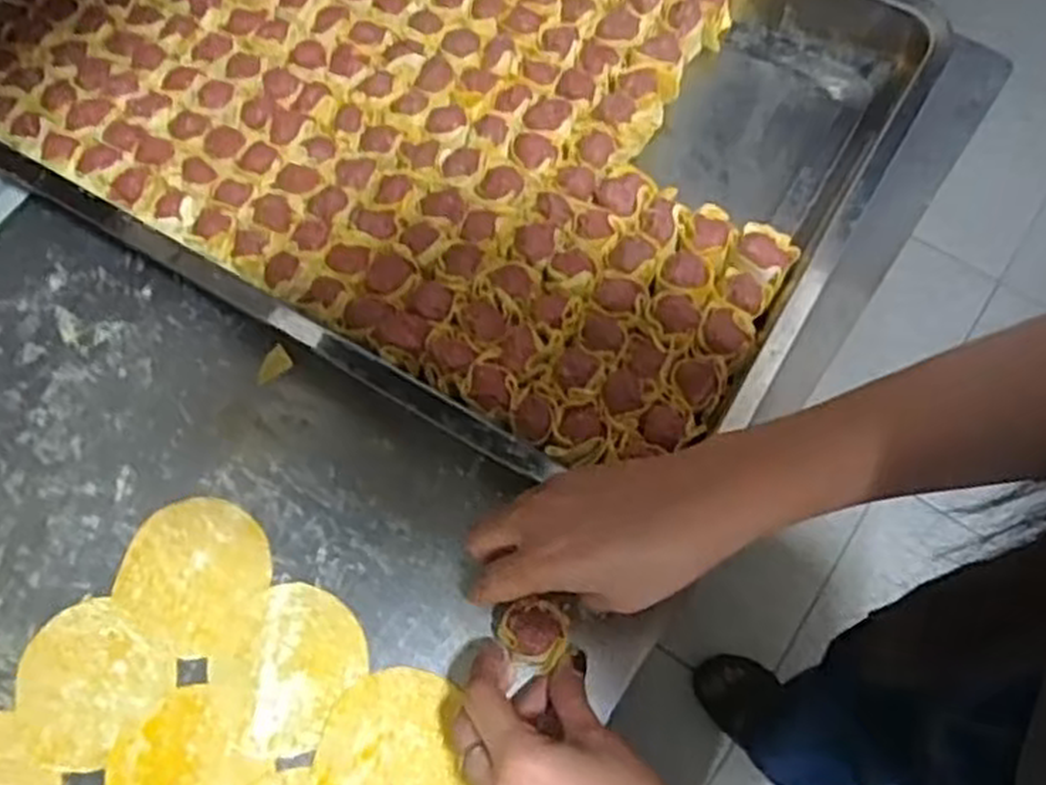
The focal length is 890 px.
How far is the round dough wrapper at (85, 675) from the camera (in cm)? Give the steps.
Opposite edges: (145, 636), (34, 751)
Actual size ≈ 8.4 cm
Apparent size = √((145 - 34)² + (751 - 636)²) = 160 px
Distance = focal length × actual size / apparent size = 890 × 8.4 / 160 = 46.7 cm
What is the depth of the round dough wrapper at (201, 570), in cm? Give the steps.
Opposite edges: (194, 497), (193, 659)
Actual size ≈ 8.8 cm
Apparent size = √((194 - 193)² + (659 - 497)²) = 162 px
Distance = focal length × actual size / apparent size = 890 × 8.8 / 162 = 48.3 cm
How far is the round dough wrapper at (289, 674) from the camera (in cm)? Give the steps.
Opposite edges: (330, 594), (256, 757)
Actual size ≈ 9.4 cm
Apparent size = √((330 - 256)² + (757 - 594)²) = 179 px
Distance = focal length × actual size / apparent size = 890 × 9.4 / 179 = 46.7 cm
